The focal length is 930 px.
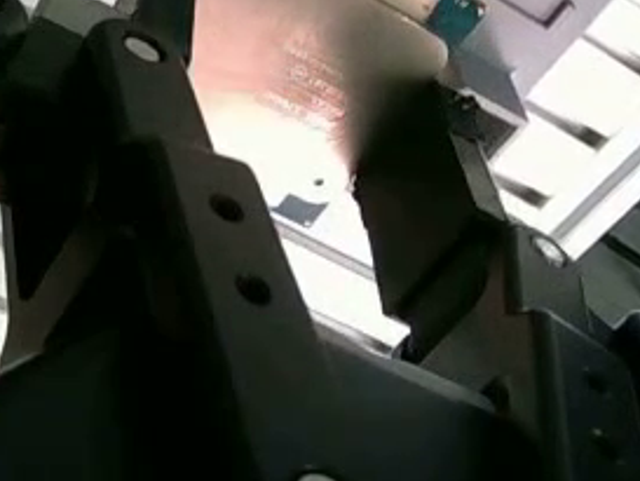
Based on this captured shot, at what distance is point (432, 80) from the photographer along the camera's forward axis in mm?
149

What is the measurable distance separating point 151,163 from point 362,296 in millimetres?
404

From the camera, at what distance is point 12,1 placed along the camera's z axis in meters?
0.103

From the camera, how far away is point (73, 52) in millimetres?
108

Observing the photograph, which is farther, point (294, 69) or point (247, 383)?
point (294, 69)

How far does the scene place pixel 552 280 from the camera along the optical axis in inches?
4.60

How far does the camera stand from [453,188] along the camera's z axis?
136mm

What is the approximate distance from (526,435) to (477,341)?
0.075 feet

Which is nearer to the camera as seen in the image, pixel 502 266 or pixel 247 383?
pixel 247 383

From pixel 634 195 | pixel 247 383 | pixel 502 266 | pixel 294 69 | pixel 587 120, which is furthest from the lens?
pixel 634 195

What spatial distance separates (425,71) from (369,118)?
12 millimetres

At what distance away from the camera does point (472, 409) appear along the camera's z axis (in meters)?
0.093

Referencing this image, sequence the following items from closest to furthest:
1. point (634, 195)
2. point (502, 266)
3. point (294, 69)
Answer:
point (502, 266) → point (294, 69) → point (634, 195)

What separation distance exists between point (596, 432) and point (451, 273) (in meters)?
0.044

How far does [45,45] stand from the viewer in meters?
0.106

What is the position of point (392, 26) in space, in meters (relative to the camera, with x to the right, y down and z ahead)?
(0.011, -0.033, 0.142)

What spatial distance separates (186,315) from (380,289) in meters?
0.070

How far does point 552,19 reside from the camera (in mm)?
373

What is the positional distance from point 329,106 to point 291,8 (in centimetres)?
1.9

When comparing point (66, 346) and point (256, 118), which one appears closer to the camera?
point (66, 346)

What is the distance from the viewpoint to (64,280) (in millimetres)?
95

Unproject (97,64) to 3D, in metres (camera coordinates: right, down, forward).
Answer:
(-0.025, -0.019, 0.100)

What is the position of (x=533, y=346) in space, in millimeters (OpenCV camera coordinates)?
(21, 10, 99)
